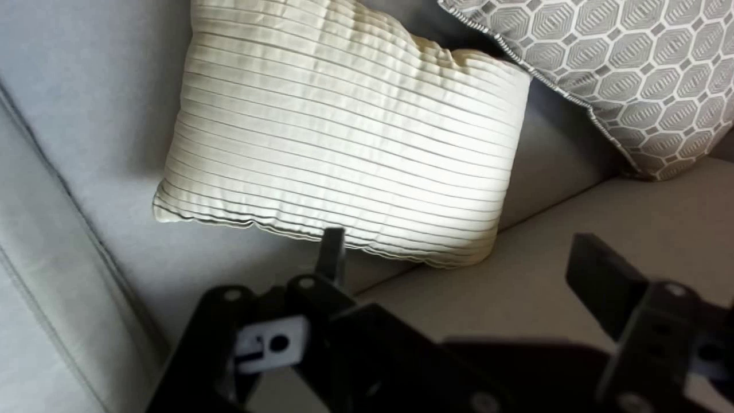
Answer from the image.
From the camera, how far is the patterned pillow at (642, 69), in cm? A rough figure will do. 50 centimetres
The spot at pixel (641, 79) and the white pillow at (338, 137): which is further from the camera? The spot at pixel (641, 79)
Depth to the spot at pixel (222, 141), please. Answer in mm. 394 millimetres
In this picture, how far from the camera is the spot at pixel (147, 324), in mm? 510 millimetres
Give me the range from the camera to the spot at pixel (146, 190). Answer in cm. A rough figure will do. 48 centimetres
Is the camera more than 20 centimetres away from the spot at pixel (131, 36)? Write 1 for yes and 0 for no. 1
